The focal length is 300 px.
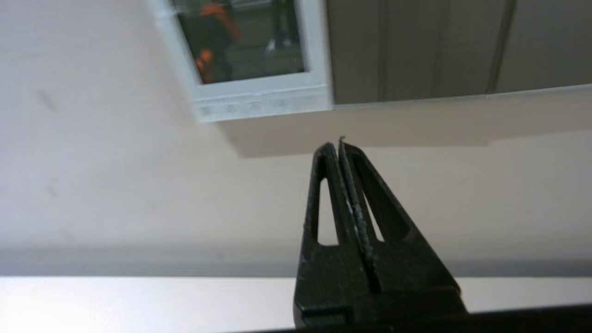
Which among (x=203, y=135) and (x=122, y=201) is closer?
(x=203, y=135)

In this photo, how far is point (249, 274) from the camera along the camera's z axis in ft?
1.04

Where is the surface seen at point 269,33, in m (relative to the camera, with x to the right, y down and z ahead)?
(-0.013, -0.064, 0.142)

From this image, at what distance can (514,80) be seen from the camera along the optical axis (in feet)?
0.50

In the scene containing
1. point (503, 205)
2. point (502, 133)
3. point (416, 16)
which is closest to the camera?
point (416, 16)

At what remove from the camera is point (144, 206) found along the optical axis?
0.859 feet

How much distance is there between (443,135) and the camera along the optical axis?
187 millimetres

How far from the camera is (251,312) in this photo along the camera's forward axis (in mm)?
284

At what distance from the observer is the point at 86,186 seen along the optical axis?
253 mm

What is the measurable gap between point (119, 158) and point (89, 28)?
9.7 centimetres

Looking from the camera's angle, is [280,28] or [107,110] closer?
[280,28]

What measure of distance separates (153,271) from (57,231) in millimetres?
104

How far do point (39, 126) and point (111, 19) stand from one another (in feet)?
0.38

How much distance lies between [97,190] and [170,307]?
137 millimetres

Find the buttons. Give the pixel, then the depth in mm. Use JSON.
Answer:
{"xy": [245, 107], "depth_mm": 169}

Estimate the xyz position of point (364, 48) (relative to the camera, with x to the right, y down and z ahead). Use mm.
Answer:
(34, -60, 150)

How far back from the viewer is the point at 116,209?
0.883 feet

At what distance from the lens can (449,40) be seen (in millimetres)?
143

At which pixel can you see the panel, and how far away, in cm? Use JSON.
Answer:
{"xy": [319, 46], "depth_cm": 14.4}
